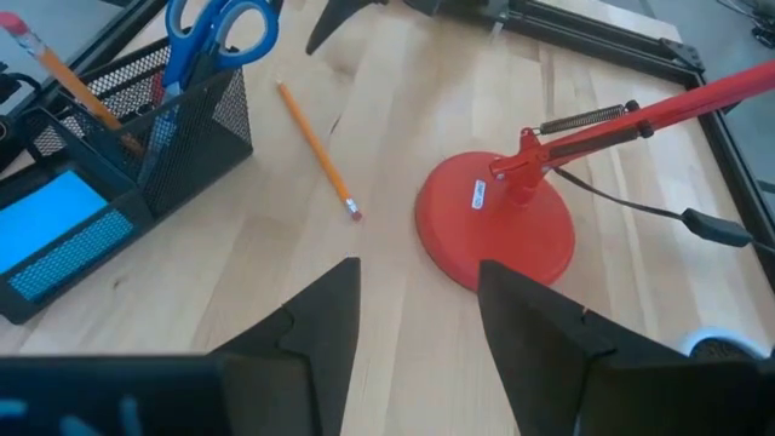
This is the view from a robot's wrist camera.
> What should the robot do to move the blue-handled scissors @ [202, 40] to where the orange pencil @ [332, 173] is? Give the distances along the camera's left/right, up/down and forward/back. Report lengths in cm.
Right 7.6 cm, then down 8.1 cm, then forward 9.3 cm.
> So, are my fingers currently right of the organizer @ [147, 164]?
Yes.
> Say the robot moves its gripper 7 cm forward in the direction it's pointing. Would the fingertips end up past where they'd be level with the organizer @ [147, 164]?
No.
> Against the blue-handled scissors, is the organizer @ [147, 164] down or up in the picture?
Down.
